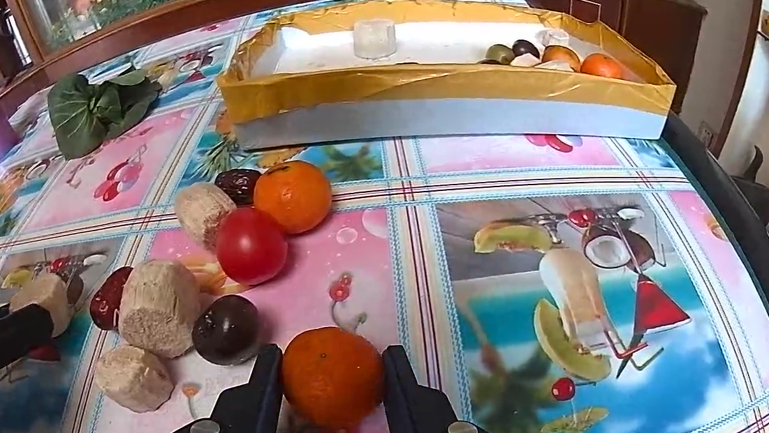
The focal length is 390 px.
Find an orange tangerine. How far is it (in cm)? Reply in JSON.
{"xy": [331, 384], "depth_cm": 10.2}
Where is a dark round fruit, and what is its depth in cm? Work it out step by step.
Position in the image: (227, 330)
Endpoints: (226, 295), (226, 365)
Span in pixels = 365 - 295 = 70 px
True span: about 2.5 cm
Distance from the camera = focal length * true span / span in pixels = 390 * 2.5 / 70 = 13.9 cm
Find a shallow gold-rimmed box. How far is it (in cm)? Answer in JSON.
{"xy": [430, 100], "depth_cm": 19.1}
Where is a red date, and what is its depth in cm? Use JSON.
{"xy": [109, 298], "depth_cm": 15.0}
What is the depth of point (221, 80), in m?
0.200
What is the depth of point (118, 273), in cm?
15.8
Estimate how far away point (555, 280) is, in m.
0.141
